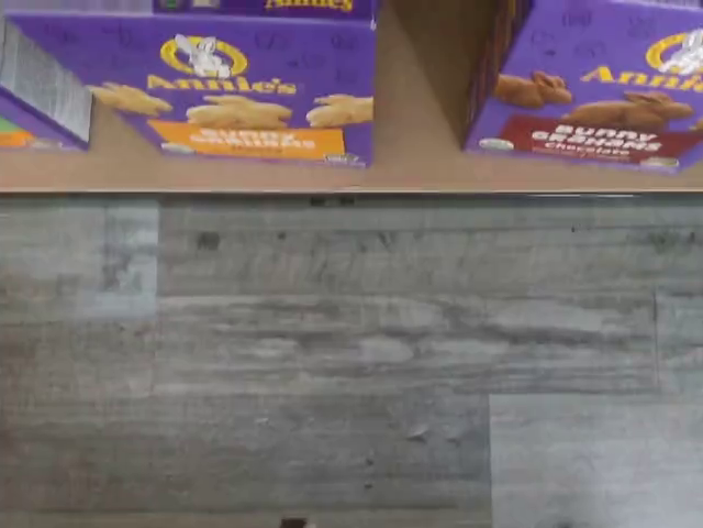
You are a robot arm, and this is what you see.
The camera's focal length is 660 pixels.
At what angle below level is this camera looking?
About 85 deg
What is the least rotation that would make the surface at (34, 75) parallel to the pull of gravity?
About 1 deg
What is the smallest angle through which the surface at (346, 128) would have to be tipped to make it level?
About 89 deg
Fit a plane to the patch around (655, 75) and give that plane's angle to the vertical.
About 3 deg
